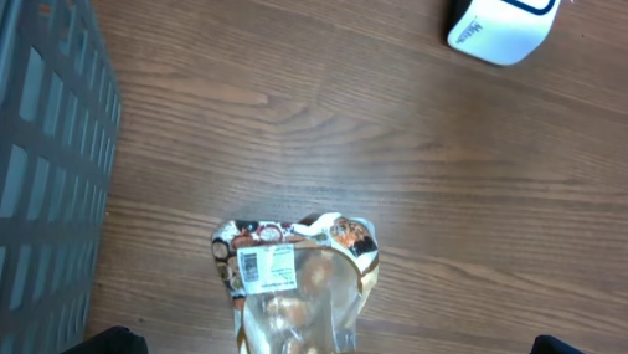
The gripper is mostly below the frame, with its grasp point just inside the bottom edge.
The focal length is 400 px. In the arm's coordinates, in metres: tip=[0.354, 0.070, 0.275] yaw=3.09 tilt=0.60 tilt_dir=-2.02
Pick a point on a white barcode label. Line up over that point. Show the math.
White barcode label: at (266, 263)
Where the gripper would land: (253, 276)
Offset right in the picture ≈ 0.010 m
Offset up in the picture ≈ 0.011 m
Picture right, in the arm's axes = (cos(yaw), sin(yaw)) = (cos(3.09), sin(3.09)) = (-0.999, 0.052)
Picture up, in the arm's axes = (-sin(yaw), cos(yaw)) = (-0.052, -0.999)
Move = offset right · picture right + offset up · picture up = 0.010 · (-0.999, 0.052) + 0.011 · (-0.052, -0.999) = (-0.011, -0.010) m
Goal = tip + move = (0.354, 0.070) + (-0.011, -0.010) = (0.343, 0.060) m
Length of the move = √((-0.011)² + (-0.010)²) = 0.015 m
Lined up already (within 0.02 m)? 0.015 < 0.02, so yes
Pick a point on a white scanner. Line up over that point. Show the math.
White scanner: at (503, 14)
Where the gripper would land: (253, 276)
Offset right in the picture ≈ 0.222 m
Offset up in the picture ≈ 0.249 m
Picture right, in the arm's axes = (cos(yaw), sin(yaw)) = (cos(3.09), sin(3.09)) = (-0.999, 0.052)
Picture up, in the arm's axes = (-sin(yaw), cos(yaw)) = (-0.052, -0.999)
Move = offset right · picture right + offset up · picture up = 0.222 · (-0.999, 0.052) + 0.249 · (-0.052, -0.999) = (-0.235, -0.237) m
Goal = tip + move = (0.354, 0.070) + (-0.235, -0.237) = (0.119, -0.167) m
Length of the move = √((-0.235)² + (-0.237)²) = 0.334 m
Lined up already (within 0.02 m)? 0.334 ≥ 0.02, so no
